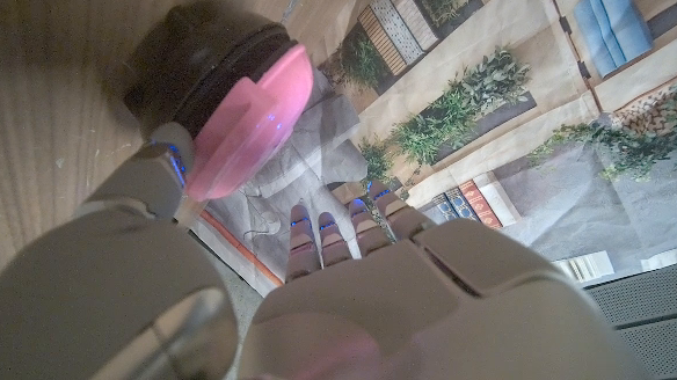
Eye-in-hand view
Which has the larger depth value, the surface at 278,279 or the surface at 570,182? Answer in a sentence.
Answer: Depth comparison of the surface at 278,279 and the surface at 570,182: the farther is the surface at 278,279.
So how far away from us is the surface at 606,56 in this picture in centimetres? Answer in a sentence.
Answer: The surface at 606,56 lies at roughly 42.4 cm from the camera.
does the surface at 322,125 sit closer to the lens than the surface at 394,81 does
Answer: No
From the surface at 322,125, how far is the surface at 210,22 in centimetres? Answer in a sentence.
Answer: A straight line from the surface at 322,125 to the surface at 210,22 would be 49.2 cm long.
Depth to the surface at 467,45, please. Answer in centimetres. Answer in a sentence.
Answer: Seen from the camera, the surface at 467,45 lies at a depth of 46.4 cm.
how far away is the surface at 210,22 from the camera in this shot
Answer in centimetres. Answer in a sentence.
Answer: The z-distance from the camera to the surface at 210,22 is 13.9 cm.
